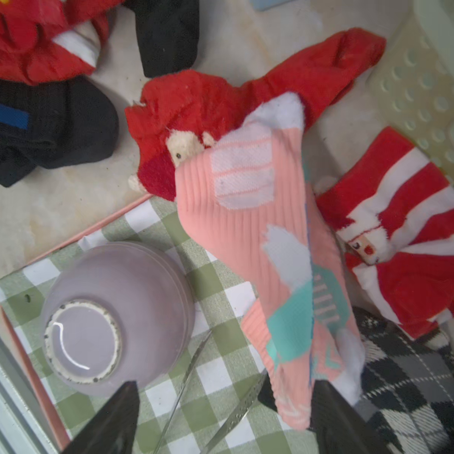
Is the black sock located at (168, 19) to the gripper's left or to its right?

left

Tell me whether the jaws would still fall short of the black sock located at (168, 19) once pushed 10 cm along their axis.

Yes

Would the jaws have to travel up or down in the wrist-cam image to be aimed directly at the black sock located at (168, 19)?

up

